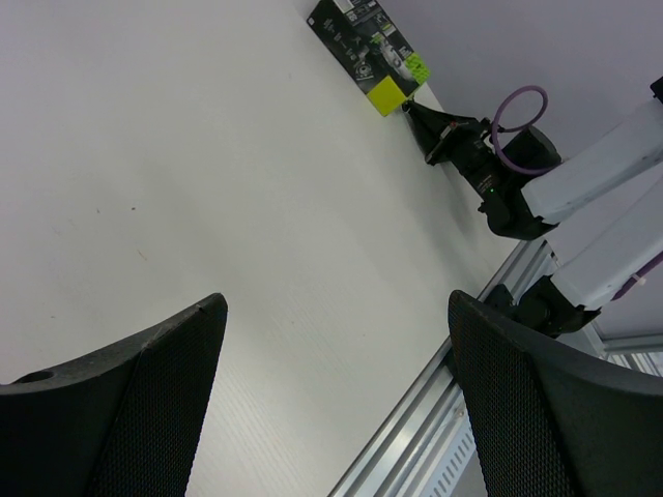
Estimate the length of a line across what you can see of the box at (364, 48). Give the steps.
Physical span ≈ 10.1 cm
Endpoints: (343, 66), (394, 26)
Apparent span = √((394 − 343)² + (66 − 26)²) = 65 px
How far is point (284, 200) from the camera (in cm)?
48.0
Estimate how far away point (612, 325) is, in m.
0.805
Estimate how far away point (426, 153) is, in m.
0.659
